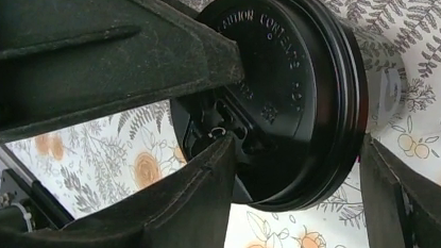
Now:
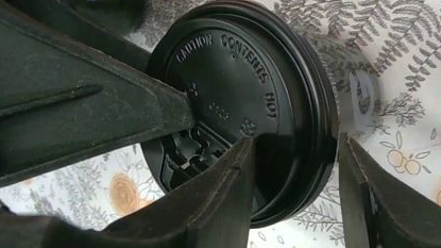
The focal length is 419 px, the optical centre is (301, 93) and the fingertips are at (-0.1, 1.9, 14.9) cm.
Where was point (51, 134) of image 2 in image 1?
[81, 82]
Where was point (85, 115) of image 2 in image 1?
[120, 61]
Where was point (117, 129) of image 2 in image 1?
[156, 79]
